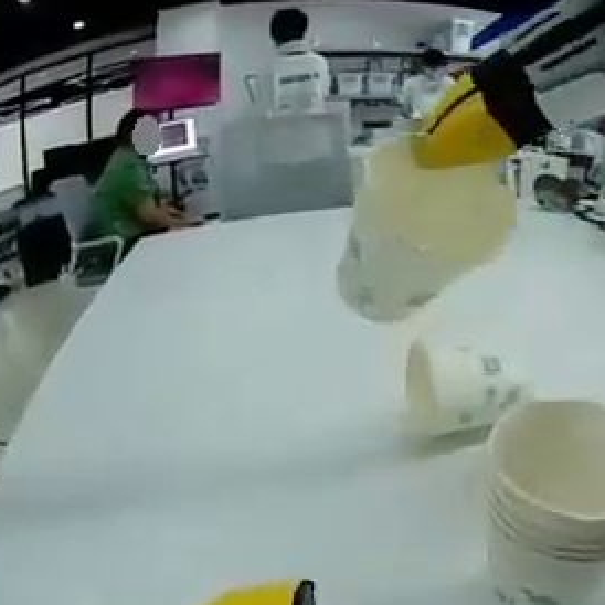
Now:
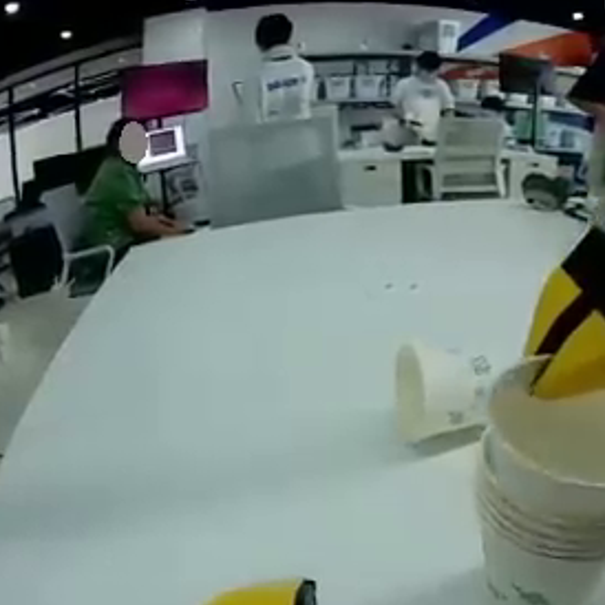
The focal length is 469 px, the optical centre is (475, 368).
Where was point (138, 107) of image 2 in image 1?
[149, 98]
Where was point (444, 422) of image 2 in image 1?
[454, 422]
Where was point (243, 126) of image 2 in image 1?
[255, 120]
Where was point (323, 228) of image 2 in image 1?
[334, 224]
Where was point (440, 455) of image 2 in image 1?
[449, 454]
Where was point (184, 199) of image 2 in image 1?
[194, 192]
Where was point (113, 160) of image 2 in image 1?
[124, 150]
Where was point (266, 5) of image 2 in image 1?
[280, 0]
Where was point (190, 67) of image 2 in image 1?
[203, 60]
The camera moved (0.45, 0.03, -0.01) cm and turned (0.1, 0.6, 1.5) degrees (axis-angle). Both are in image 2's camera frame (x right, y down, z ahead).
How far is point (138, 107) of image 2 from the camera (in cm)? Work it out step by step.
In image 1: (149, 98)
Lens distortion: too large to triangulate
Depth by eye ≈ 179.8 cm
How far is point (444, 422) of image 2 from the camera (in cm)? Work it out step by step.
In image 1: (454, 422)
Lens distortion: small
With the camera's turn undone = (454, 422) rotated by (-0.1, -0.6, -1.5) degrees = (451, 423)
Shift in x = 451 - 444 = 7 px, too small to triangulate
Depth by eye ≈ 32.6 cm
